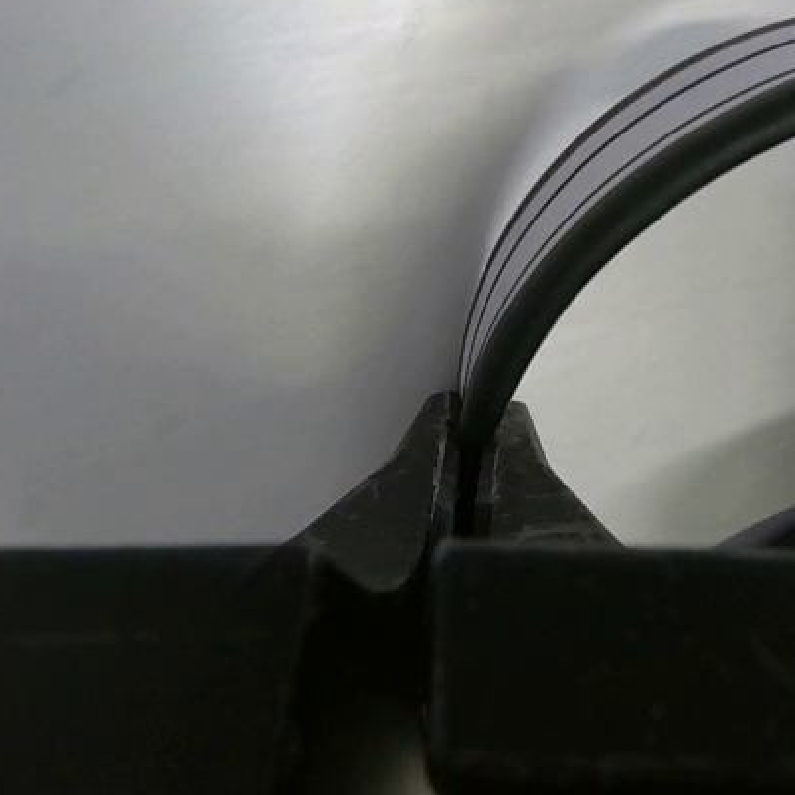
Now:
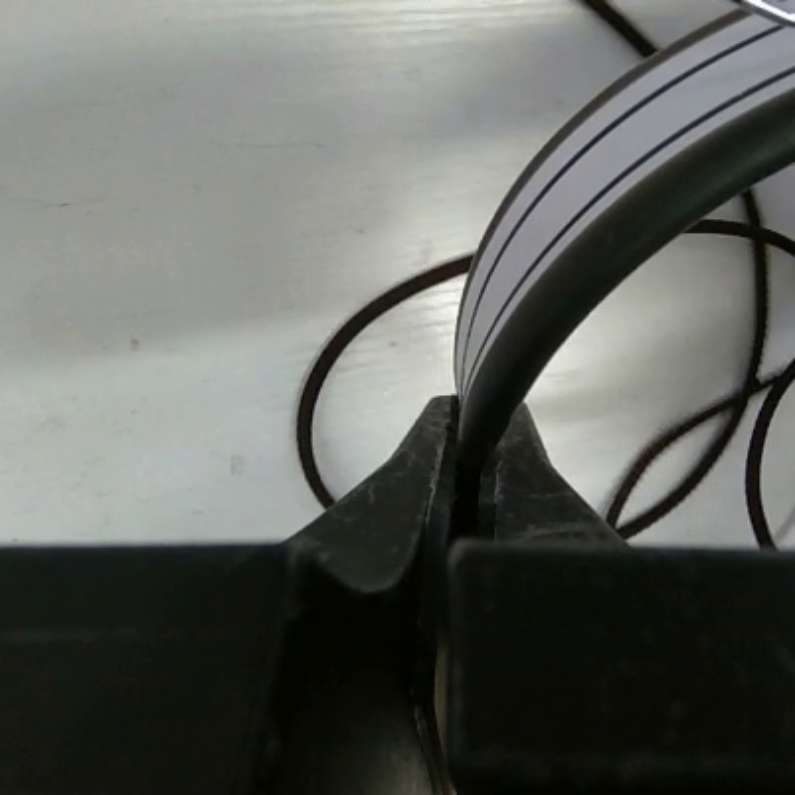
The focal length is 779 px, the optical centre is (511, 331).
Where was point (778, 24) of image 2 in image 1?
moved
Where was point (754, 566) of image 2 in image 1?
on the gripper
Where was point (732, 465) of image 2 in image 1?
out of view
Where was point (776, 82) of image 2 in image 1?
moved
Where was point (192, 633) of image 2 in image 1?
on the gripper
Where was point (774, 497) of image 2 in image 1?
out of view
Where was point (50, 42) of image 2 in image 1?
out of view
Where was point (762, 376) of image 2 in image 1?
out of view
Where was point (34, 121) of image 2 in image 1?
out of view
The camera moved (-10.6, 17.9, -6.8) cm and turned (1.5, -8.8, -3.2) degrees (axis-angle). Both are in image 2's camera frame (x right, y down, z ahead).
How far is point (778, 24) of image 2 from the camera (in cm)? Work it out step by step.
Same point in image 1: it moved, so can't triangulate
Depth by eye: about 9.5 cm
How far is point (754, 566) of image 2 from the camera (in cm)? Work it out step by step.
Same point in image 1: it moves with the camera, so can't triangulate
Depth by eye: about 3.4 cm
